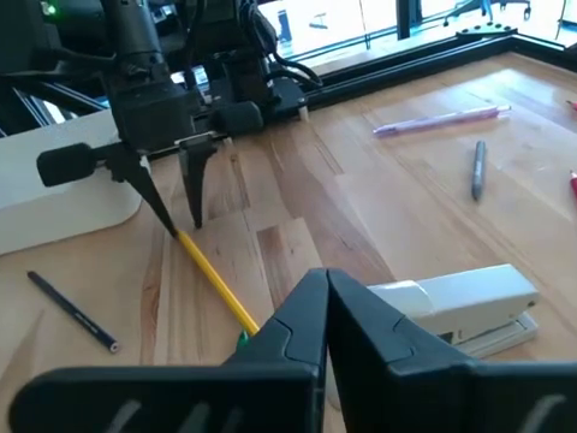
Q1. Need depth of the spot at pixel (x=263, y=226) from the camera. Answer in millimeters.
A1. 356 millimeters or so.

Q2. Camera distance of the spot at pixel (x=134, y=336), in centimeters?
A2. It's roughly 28.7 centimeters from the lens.

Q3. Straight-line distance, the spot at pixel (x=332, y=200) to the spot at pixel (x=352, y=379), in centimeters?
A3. It comes to 29.2 centimeters.

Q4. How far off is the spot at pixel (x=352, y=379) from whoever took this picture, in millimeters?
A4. It's about 77 millimeters away.

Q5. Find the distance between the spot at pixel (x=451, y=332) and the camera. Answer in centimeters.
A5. Close to 20.5 centimeters.

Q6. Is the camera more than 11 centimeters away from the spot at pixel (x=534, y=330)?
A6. Yes.

